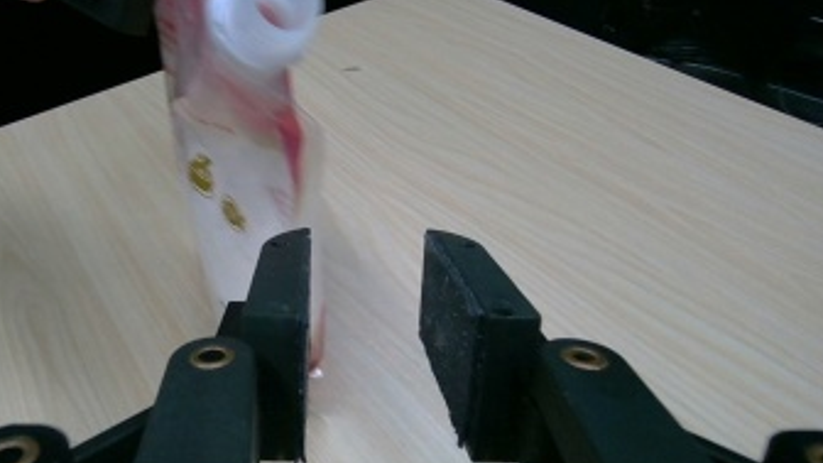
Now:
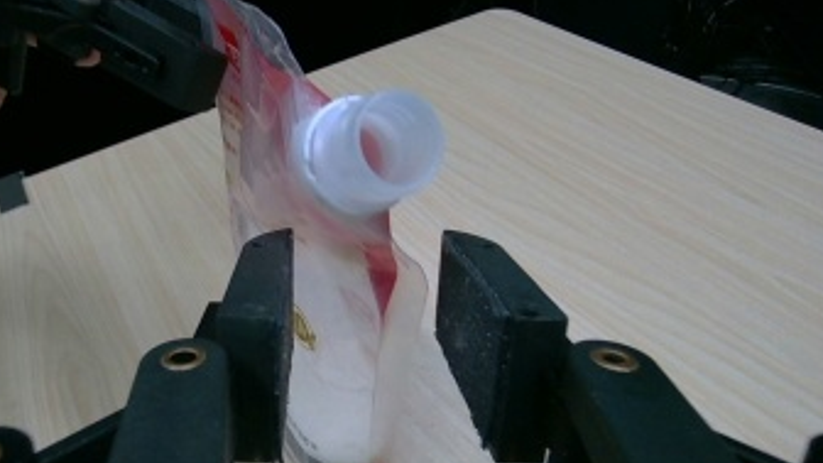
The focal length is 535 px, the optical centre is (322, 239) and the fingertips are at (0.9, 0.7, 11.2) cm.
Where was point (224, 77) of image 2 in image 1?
[157, 0]
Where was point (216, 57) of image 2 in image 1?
out of view
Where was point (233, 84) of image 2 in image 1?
[167, 7]
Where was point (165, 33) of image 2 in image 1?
out of view
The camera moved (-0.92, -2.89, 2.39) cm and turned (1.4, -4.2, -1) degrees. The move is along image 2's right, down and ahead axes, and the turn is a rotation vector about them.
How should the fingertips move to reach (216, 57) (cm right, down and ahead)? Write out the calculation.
In image 1: out of view, so can't triangulate
Estimated depth ~ 17.7 cm
Right of the camera = (x - centre x) * depth / focal length = (216 - 322) * 17.7 / 535 = -3.5 cm
Down from the camera = (y - centre y) * depth / focal length = (57 - 239) * 17.7 / 535 = -6.0 cm
From the fingertips = (right, down, depth) - fingertips = (-3.5, -6.0, 17.7) - (0.9, 0.7, 11.2) = (-4.4, -6.7, 6.5) cm
Would closing now pinch that exact spot? no
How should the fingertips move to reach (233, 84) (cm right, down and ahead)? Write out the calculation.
In image 1: (167, 7)
Lens distortion: small
With the camera's turn undone = (167, 7) rotated by (-1.4, 4.2, 1) degrees = (214, 24)
Parallax in y = 24 - 84 = -60 px
Pixels from centre = 24 - 239 = -215 px
Depth = (focal length * move down - pixels from centre * move ahead) / parallax = (535 * (-2.89) - (-215) * 2.39) / (-60) = (-1546.15 - (-513.85)) / (-60) = -1032.3 / (-60) = 17.2 cm
Right of the camera = (x - centre x) * depth / focal length = (233 - 322) * 17.2 / 535 = -2.9 cm
Down from the camera = (y - centre y) * depth / focal length = (84 - 239) * 17.2 / 535 = -5.0 cm
From the fingertips = (right, down, depth) - fingertips = (-2.9, -5.0, 17.2) - (0.9, 0.7, 11.2) = (-3.8, -5.7, 6.0) cm
Would closing now pinch that exact spot? no
